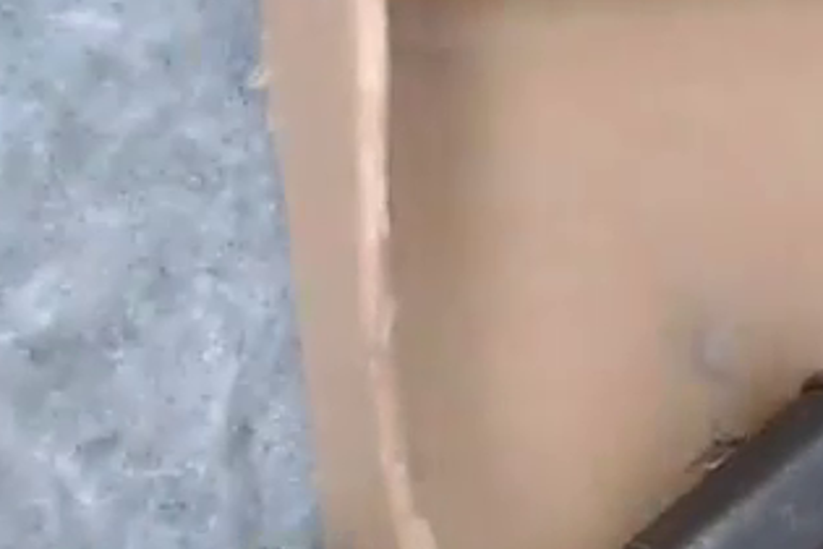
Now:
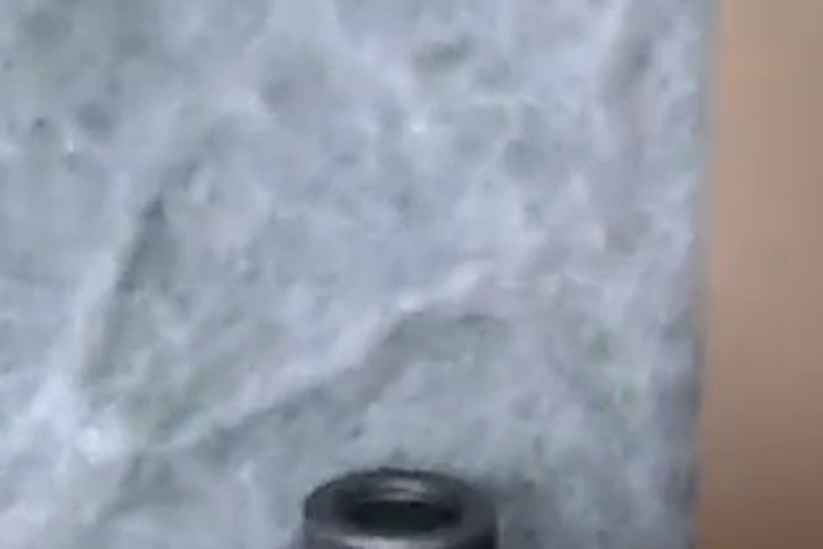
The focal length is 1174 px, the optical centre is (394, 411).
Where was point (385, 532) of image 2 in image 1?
out of view
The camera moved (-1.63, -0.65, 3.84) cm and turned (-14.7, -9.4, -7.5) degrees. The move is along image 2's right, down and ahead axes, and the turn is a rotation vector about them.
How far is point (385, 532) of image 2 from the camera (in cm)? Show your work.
Same point in image 1: out of view, so can't triangulate
Estimated depth ≈ 11.2 cm
